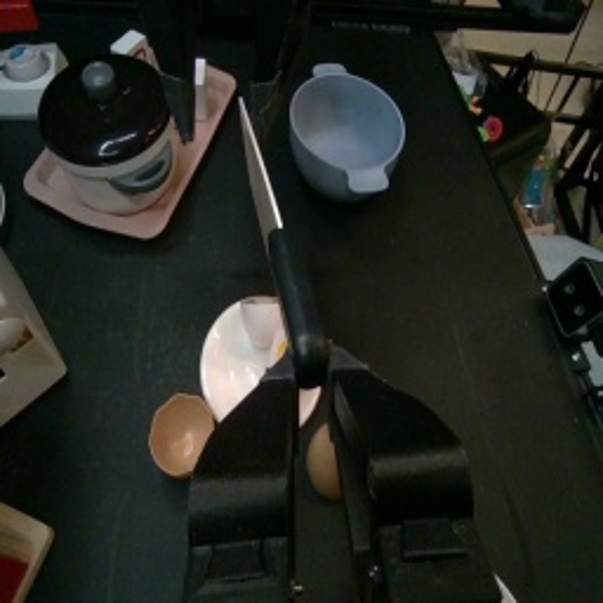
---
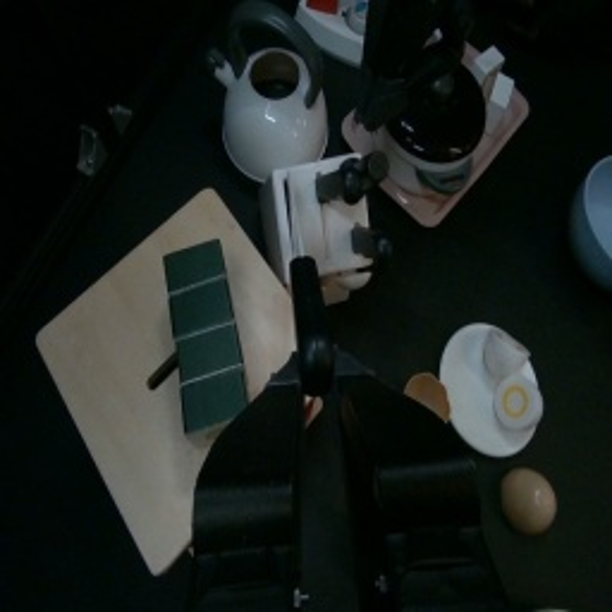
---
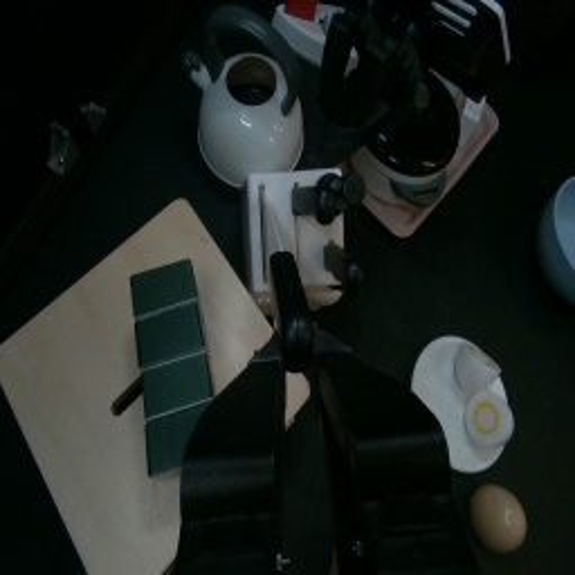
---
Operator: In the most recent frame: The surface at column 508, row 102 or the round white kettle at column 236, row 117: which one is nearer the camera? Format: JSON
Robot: {"result": "round white kettle at column 236, row 117"}
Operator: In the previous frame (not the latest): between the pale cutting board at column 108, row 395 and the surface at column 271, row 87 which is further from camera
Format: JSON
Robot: {"result": "surface at column 271, row 87"}
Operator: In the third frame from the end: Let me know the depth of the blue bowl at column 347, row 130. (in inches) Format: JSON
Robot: {"result_in": 16.5}
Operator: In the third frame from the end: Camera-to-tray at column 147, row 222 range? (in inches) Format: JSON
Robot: {"result_in": 13.6}
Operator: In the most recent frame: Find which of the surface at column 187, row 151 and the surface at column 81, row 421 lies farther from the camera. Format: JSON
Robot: {"result": "surface at column 187, row 151"}
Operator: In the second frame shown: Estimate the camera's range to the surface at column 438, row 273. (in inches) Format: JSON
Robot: {"result_in": 15.5}
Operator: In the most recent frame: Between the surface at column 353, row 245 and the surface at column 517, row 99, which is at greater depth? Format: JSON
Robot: {"result": "surface at column 517, row 99"}
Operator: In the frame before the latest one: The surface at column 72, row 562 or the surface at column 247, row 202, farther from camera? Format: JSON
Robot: {"result": "surface at column 247, row 202"}
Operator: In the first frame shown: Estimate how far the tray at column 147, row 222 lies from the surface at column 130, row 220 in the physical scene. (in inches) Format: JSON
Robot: {"result_in": 0.6}
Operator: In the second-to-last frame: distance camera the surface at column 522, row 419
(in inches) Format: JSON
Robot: {"result_in": 13.5}
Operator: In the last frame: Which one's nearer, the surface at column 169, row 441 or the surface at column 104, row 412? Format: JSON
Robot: {"result": "surface at column 169, row 441"}
